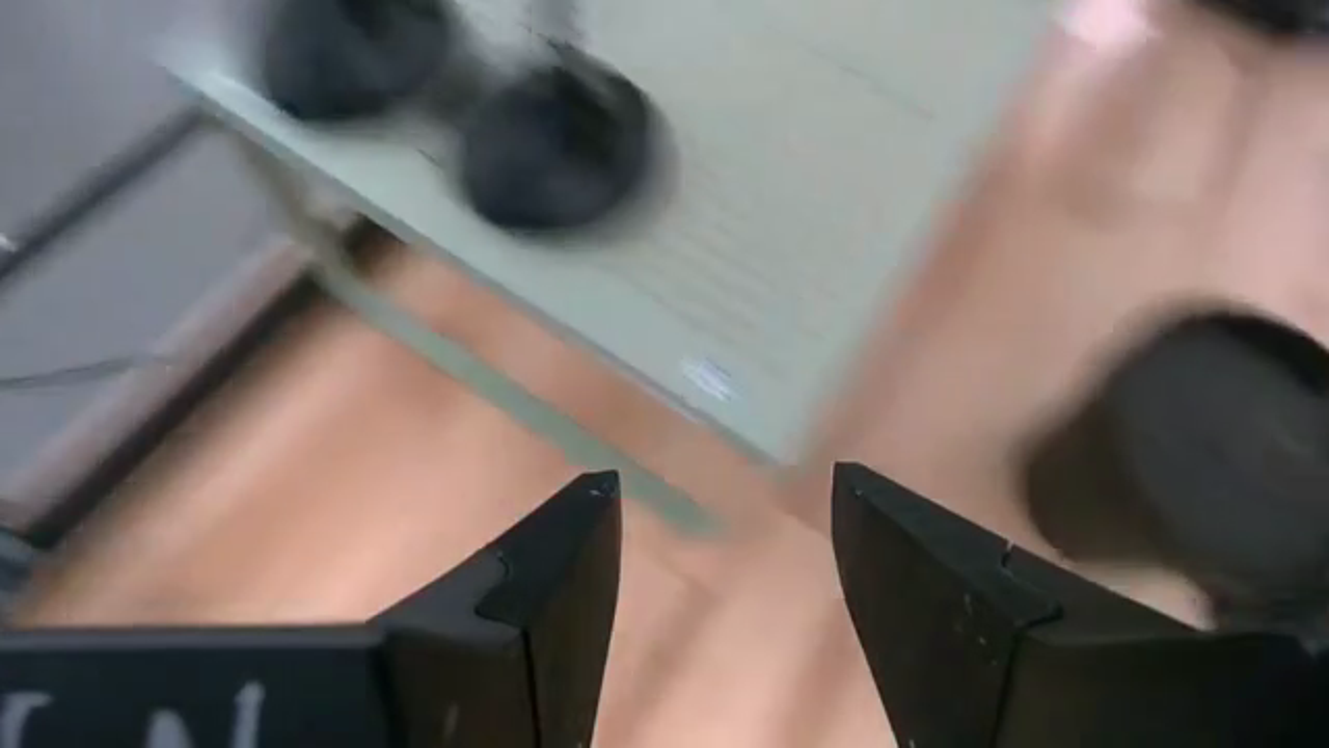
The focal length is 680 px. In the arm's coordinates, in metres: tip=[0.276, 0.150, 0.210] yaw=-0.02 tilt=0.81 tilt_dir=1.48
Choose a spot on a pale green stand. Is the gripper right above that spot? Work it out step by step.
Pale green stand: at (831, 190)
Spot straight below the gripper: (658, 632)
Offset right in the image ≈ 0.046 m
Offset up in the image ≈ 0.118 m
Image right, in the arm's axes = (cos(yaw), sin(yaw)) = (cos(-0.02), sin(-0.02)) = (1.000, -0.020)
Image up, in the arm's axes = (-sin(yaw), cos(yaw)) = (0.020, 1.000)
Move = offset right · image right + offset up · image up = 0.046 · (1.000, -0.020) + 0.118 · (0.020, 1.000) = (0.048, 0.117) m
Target = tip + move = (0.276, 0.150) + (0.048, 0.117) = (0.324, 0.267) m
Distance to move = √(0.048² + 0.117²) = 0.126 m
Lined up (within 0.02 m)? 0.126 ≥ 0.02, so no
